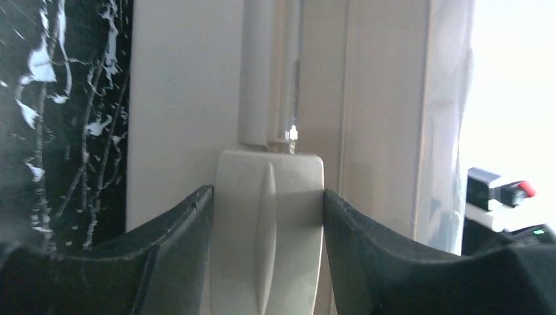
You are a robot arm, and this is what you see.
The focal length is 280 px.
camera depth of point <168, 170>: 15cm
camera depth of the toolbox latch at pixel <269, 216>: 13cm
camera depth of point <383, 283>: 6cm
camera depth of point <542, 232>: 33cm
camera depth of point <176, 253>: 8cm
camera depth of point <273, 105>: 14cm
